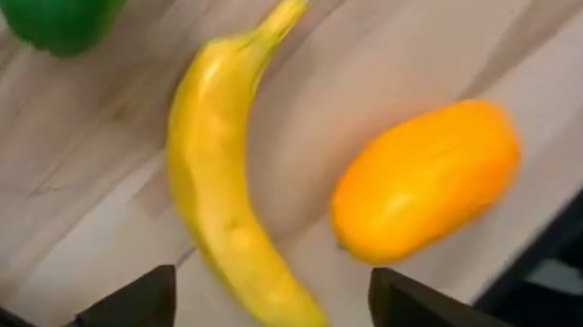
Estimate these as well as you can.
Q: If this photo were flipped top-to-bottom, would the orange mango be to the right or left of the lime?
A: right
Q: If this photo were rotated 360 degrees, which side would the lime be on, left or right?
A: left
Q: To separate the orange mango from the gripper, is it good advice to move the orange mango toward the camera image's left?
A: no
